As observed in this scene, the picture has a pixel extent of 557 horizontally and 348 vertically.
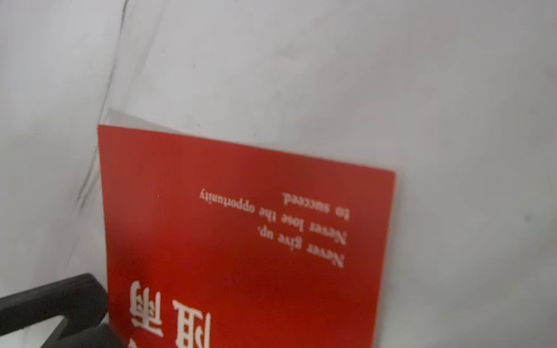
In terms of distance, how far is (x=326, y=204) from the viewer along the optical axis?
0.10 metres

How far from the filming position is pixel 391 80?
8.7cm

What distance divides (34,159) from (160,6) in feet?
0.29

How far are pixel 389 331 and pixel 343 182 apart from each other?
1.23 inches

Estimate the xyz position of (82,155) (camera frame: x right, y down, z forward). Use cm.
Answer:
(-6.9, -0.6, 14.5)

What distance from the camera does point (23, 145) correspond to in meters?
0.17

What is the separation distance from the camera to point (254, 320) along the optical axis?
4.20 inches

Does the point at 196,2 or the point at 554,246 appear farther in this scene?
the point at 196,2

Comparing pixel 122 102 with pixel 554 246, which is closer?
pixel 554 246

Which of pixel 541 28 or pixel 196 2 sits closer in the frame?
pixel 541 28

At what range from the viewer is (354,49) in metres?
0.09

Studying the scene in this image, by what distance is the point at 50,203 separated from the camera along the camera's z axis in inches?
6.31

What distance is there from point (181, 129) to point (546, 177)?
8.4 cm

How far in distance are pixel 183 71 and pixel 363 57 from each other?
0.166 feet

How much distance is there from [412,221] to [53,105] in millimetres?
131

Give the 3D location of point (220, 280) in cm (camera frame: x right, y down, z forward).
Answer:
(-1.6, 2.6, 11.1)

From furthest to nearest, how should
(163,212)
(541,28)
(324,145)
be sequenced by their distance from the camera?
(163,212) → (324,145) → (541,28)

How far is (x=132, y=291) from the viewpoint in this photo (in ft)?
0.43

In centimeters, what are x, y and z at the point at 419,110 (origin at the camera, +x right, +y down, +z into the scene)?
(2.6, -1.1, 8.5)

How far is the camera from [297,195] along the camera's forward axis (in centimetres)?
9.8

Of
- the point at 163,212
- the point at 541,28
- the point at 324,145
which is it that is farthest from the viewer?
the point at 163,212

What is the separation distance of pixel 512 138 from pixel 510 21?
18mm

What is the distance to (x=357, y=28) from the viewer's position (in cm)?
9.0
